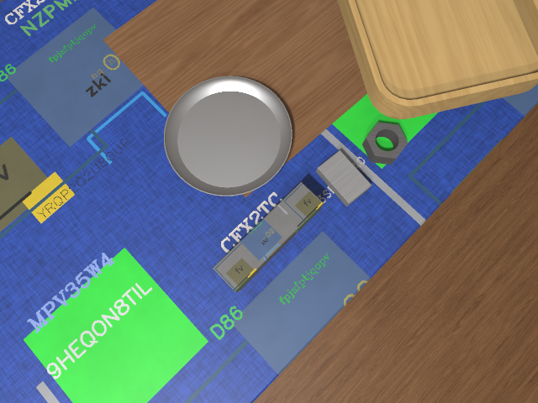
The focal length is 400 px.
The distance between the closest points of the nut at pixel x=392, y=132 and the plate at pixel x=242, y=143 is 3.1 inches.
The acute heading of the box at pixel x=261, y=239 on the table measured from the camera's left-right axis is 45°.
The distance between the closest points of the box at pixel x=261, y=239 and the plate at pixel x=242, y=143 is 1.1 inches.
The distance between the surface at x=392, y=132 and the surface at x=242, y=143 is 6.4 inches.
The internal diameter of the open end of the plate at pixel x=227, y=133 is 5.4 inches.
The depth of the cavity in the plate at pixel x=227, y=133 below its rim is 0.4 inches.
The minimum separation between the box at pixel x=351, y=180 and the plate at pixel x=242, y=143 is 1.3 inches.
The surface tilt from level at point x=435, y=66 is 0°.
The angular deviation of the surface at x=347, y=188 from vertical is 90°.
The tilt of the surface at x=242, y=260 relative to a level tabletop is 0°.
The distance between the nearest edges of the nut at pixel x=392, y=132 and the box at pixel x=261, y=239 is 3.1 inches.
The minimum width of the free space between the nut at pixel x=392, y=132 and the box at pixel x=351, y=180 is 0.9 inches.
